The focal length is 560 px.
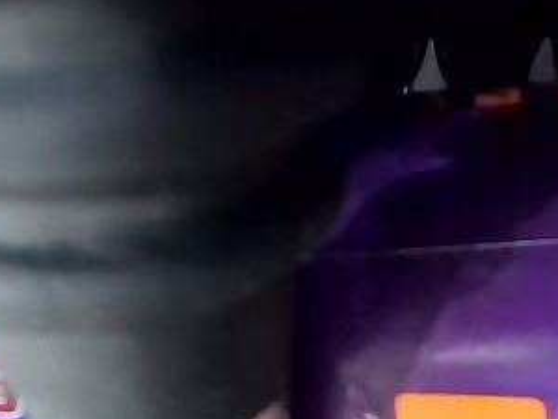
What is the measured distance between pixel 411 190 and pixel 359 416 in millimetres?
30

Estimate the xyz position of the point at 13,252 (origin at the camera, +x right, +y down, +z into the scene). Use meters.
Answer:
(-0.022, 0.004, 0.054)

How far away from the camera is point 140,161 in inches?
1.87

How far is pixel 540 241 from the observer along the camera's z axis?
0.063m

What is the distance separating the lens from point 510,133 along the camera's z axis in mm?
71

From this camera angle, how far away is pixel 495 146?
0.231ft

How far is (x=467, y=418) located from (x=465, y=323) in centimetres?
1.2

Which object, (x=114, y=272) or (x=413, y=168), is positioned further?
(x=413, y=168)

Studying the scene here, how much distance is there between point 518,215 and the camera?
6.5 cm

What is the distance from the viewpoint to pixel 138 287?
5.1 cm

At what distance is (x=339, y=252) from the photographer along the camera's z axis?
71 mm

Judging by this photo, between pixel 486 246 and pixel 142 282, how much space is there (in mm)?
39

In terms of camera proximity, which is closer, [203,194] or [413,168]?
[203,194]

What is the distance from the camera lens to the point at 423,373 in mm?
66

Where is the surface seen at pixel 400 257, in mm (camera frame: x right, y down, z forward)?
(15, 6, 68)

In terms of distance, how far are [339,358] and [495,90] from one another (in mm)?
44

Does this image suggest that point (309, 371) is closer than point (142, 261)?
No

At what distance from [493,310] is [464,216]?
1.2 cm

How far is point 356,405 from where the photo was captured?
0.229ft

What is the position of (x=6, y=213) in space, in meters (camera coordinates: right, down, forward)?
(-0.022, 0.001, 0.052)

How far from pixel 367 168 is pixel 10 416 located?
0.207ft
